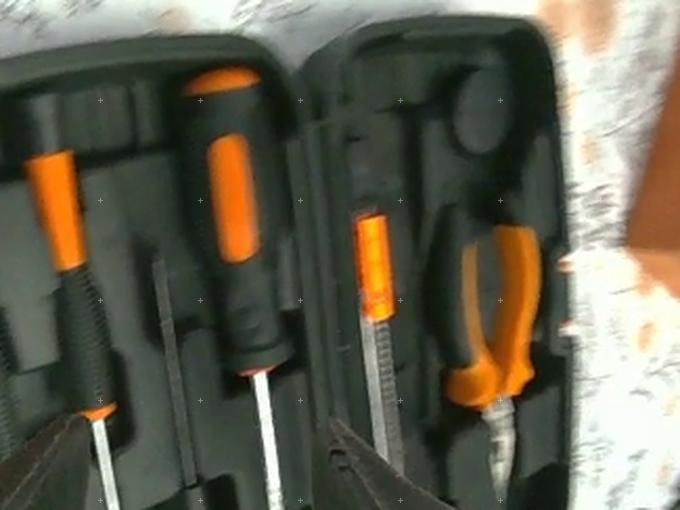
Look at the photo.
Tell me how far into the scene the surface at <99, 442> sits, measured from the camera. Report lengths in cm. 23.0 cm
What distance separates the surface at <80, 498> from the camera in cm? 13.3 cm
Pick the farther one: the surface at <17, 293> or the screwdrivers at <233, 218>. the screwdrivers at <233, 218>
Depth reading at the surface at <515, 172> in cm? 37.4 cm
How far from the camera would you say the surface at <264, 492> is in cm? 28.0 cm
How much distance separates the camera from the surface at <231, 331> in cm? 26.3 cm
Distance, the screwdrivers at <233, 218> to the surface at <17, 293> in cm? 7.1 cm
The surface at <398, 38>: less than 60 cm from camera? yes
